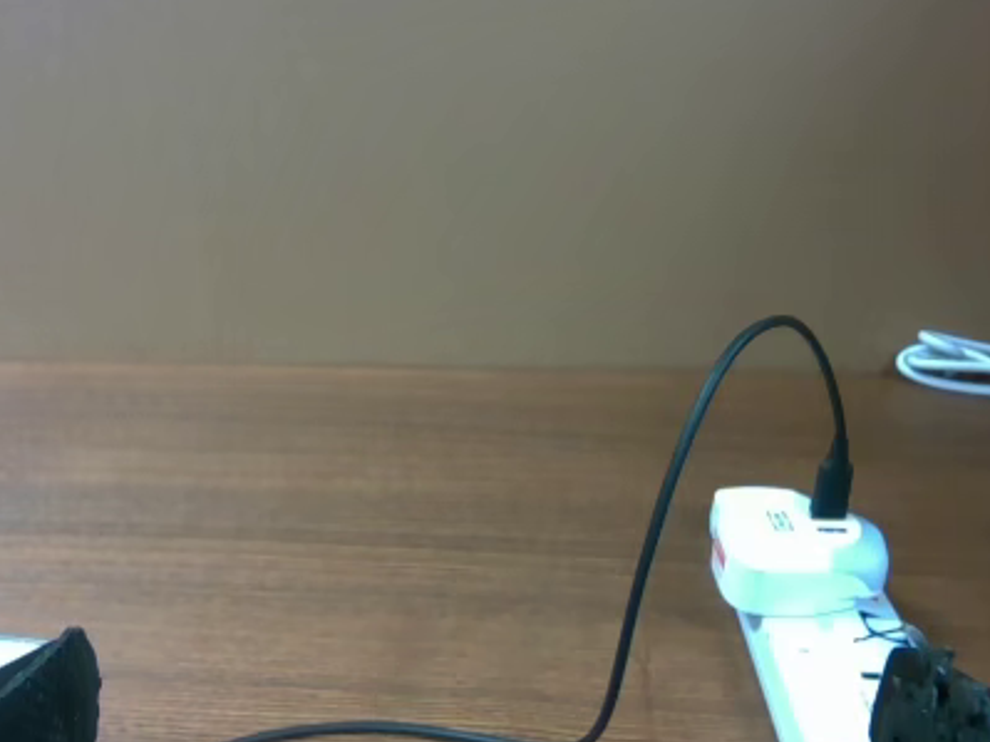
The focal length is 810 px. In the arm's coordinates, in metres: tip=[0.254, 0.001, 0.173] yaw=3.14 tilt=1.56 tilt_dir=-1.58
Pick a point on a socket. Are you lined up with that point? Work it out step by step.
Socket: pixel (825, 691)
Going straight down, the gripper lands: below the picture
Gap right in the picture: about 0.132 m
Gap up in the picture: about 0.159 m
Picture right, in the arm's axes = (cos(yaw), sin(yaw)) = (cos(3.14), sin(3.14)) = (-1.000, 0.002)
Picture up, in the arm's axes = (-sin(yaw), cos(yaw)) = (-0.002, -1.000)
Move = gap right * picture right + gap up * picture up = 0.132 * (-1.000, 0.002) + 0.159 * (-0.002, -1.000) = (-0.132, -0.159) m
New position = tip + move = (0.254, 0.001) + (-0.132, -0.159) = (0.122, -0.158) m
Length of the move = sqrt((-0.132)^2 + (-0.159)^2) = 0.207 m
Lined up (within 0.02 m)? 0.207 >= 0.02, so no
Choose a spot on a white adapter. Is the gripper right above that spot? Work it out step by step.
White adapter: pixel (792, 547)
Going straight down, the gripper lands: below the picture
Gap right in the picture: about 0.130 m
Gap up in the picture: about 0.209 m
Picture right, in the arm's axes = (cos(yaw), sin(yaw)) = (cos(3.14), sin(3.14)) = (-1.000, 0.002)
Picture up, in the arm's axes = (-sin(yaw), cos(yaw)) = (-0.002, -1.000)
Move = gap right * picture right + gap up * picture up = 0.130 * (-1.000, 0.002) + 0.209 * (-0.002, -1.000) = (-0.130, -0.209) m
New position = tip + move = (0.254, 0.001) + (-0.130, -0.209) = (0.124, -0.208) m
Length of the move = sqrt((-0.130)^2 + (-0.209)^2) = 0.246 m
Lined up (within 0.02 m)? 0.246 >= 0.02, so no
